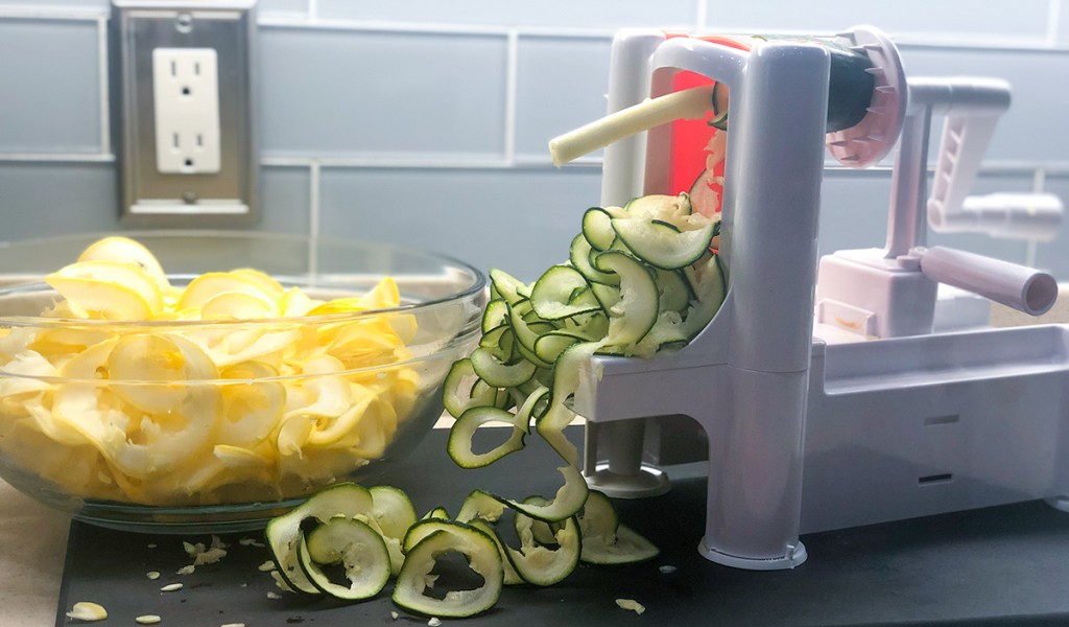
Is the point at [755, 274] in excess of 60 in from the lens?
No.
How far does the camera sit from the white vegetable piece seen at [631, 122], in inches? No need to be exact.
28 in.
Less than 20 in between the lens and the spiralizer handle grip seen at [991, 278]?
No.
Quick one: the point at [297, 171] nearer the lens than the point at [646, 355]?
No.
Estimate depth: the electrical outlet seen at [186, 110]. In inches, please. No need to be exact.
39 in.
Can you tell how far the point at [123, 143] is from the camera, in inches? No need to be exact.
39 in.
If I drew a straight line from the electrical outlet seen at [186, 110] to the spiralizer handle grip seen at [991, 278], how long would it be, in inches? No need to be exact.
18 in.
